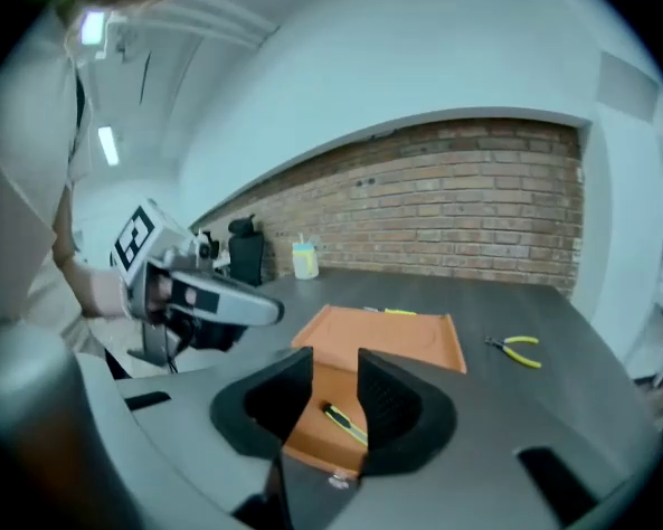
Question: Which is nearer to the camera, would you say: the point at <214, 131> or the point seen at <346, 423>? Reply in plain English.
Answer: The point seen at <346, 423> is closer.

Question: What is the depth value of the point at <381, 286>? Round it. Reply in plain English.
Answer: 0.61 m or so.

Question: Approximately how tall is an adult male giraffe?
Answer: An adult male giraffe is typically about five to five and a half metres tall.

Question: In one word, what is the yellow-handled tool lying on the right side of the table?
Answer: Pliers

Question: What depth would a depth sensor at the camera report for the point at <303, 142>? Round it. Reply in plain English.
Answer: Close to 0.85 m.

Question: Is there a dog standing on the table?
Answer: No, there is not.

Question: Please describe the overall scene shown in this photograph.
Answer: The photograph shows a dark tabletop in a white-walled room, with a section of exposed brick behind it. An orange box or tray lies on the table with a yellow-and-black hand tool inside it, and yellow-handled pliers rest nearby. The dark jaws of a gripper are in the foreground, while a person at the left holds another device bearing a black-and-white marker.

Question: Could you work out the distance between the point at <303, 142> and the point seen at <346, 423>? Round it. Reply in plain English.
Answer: It's about 1.16 m.

